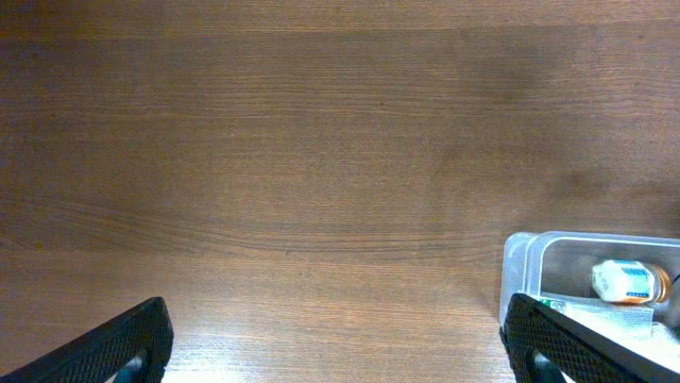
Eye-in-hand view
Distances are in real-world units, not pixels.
Q1. Measure how far the spot at (x=15, y=186) and the spot at (x=498, y=48) are from each other.
A1. 64.8 cm

Q2. Depth of the spot at (x=498, y=48) from the viewer?
A2. 40.2 cm

Q3. Determine the distance from the spot at (x=311, y=265) to the spot at (x=426, y=67).
A3. 27.4 cm

Q4. Estimate how far the spot at (x=441, y=327) lies from the spot at (x=253, y=281) in the physical scene.
A4. 23.1 cm

Q5. For this image, determine the depth of the spot at (x=253, y=281).
A5. 42.4 cm

Q6. Camera-to-spot at (x=426, y=67) range?
A6. 41.0 cm

